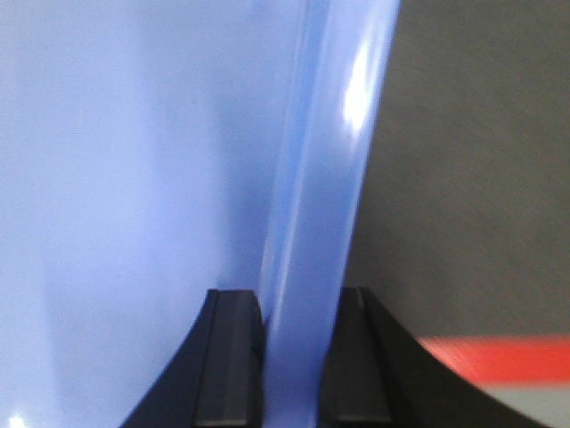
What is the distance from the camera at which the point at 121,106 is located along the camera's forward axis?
160mm

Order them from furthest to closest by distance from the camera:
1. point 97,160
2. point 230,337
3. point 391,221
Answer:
point 391,221
point 97,160
point 230,337

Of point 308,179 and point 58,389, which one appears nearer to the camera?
point 308,179

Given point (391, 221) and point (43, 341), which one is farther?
point (391, 221)

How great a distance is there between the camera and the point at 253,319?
96 millimetres

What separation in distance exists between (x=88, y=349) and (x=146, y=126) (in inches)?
3.41

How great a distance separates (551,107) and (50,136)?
359 millimetres

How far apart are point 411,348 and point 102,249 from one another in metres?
0.122

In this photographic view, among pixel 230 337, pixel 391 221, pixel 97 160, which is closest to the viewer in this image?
pixel 230 337

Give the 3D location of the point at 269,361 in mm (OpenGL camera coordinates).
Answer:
(-3, -33, -90)

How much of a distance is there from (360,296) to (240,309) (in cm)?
2.8

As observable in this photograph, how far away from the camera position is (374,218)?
0.315m

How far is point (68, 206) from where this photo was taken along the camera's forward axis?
16.1 centimetres

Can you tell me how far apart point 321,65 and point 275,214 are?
0.089m

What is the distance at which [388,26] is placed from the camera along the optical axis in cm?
8.4

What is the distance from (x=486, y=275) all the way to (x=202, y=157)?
0.731 feet

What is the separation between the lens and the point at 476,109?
347 mm

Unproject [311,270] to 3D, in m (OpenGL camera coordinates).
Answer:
(0.006, -0.015, -0.091)

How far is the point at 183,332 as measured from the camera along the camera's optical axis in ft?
0.568

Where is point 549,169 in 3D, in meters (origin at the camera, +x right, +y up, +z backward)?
(0.195, 0.022, -0.326)

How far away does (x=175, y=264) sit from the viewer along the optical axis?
0.167 meters

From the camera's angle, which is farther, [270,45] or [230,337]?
[270,45]

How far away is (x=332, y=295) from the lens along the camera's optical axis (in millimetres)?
90
